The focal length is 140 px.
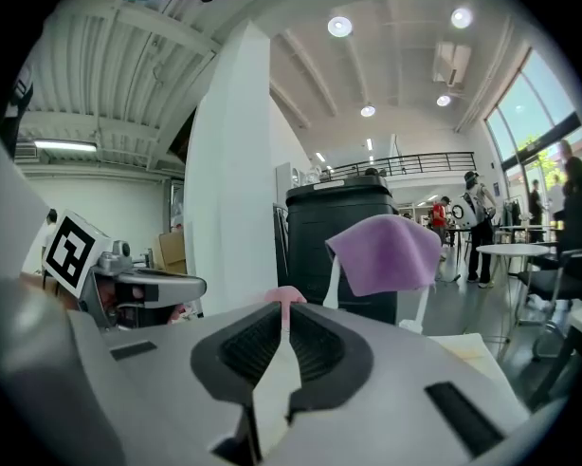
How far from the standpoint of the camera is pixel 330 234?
2.041 feet

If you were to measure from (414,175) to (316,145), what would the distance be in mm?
3975

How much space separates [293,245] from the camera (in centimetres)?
72.3

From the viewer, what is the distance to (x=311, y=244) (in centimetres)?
66.7

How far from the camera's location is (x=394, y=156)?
4476 mm

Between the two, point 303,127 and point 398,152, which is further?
point 303,127

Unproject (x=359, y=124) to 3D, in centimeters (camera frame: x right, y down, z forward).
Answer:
(263.1, -411.8, 438.8)

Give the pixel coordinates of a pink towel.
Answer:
(285, 295)

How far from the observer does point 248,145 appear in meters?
0.459

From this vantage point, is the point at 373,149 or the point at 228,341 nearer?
the point at 228,341

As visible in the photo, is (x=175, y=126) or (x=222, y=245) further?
(x=175, y=126)

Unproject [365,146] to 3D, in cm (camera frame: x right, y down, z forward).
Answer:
(297.9, -344.4, 484.4)

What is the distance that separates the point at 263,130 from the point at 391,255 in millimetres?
642

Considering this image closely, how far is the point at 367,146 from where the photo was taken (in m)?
4.809

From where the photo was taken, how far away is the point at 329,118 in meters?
4.740

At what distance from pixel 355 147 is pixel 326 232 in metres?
6.094

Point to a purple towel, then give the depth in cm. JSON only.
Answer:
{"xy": [387, 251], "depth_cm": 21.5}

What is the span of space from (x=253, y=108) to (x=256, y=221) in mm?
480

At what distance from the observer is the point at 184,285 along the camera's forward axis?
0.141 meters
